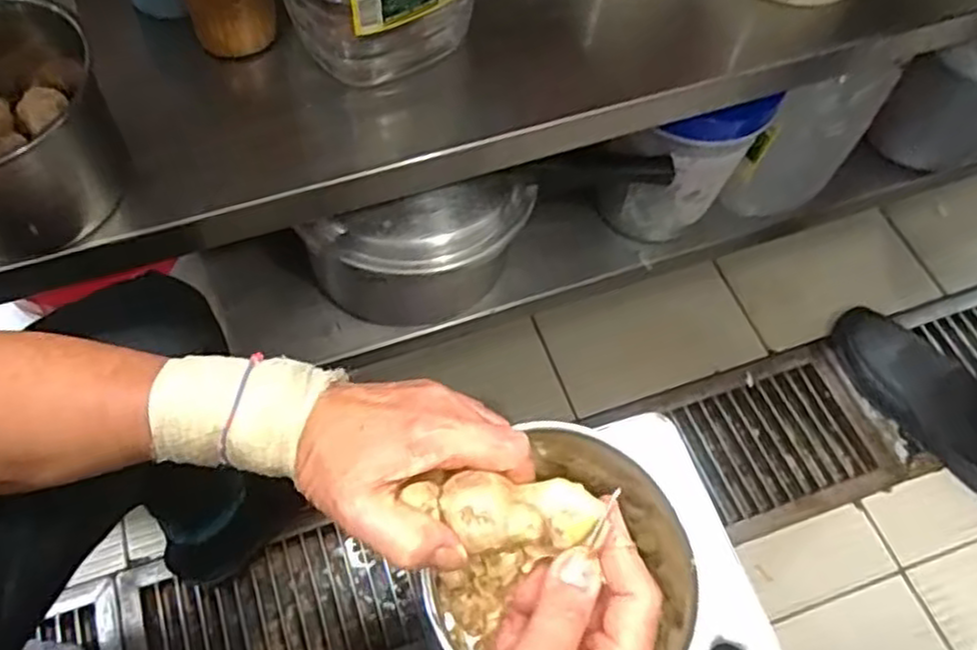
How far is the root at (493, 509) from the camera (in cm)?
36.3
